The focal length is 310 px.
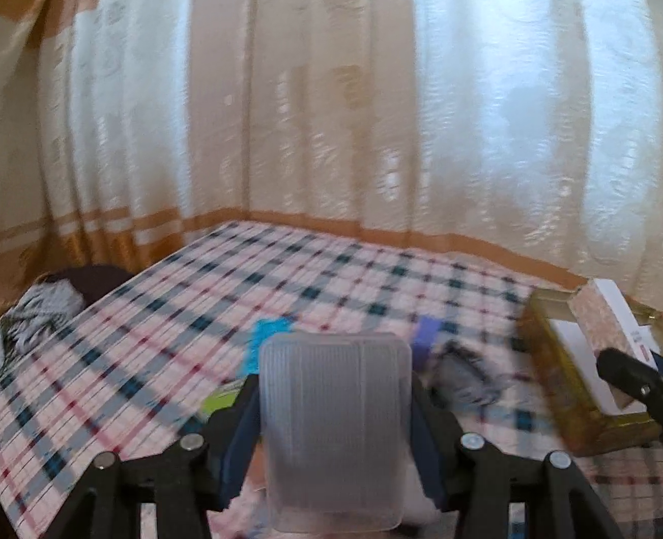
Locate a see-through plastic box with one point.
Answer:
(336, 429)

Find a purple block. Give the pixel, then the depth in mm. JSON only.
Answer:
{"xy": [426, 335], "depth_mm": 250}

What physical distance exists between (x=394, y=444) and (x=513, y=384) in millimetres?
219

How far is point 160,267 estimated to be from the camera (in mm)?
426

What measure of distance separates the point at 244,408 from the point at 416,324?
266 millimetres

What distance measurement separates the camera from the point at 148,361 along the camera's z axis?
0.833ft

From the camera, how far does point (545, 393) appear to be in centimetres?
23.1

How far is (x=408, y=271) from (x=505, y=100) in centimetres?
31.2

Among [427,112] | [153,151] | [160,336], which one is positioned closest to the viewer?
[160,336]

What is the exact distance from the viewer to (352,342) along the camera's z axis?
106 millimetres

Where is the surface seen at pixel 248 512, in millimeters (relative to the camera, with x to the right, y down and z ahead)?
(-52, 146, 143)

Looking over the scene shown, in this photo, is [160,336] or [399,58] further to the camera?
[399,58]

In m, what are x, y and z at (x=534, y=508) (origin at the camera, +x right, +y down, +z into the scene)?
(0.053, 0.060, 0.050)

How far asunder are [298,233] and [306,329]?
0.268 meters

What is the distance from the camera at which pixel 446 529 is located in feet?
0.431

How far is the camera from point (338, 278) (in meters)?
0.411

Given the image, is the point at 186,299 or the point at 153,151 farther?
the point at 153,151

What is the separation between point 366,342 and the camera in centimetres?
10.6

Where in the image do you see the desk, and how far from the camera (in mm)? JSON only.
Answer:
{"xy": [290, 281], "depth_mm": 397}

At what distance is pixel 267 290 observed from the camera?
0.375m
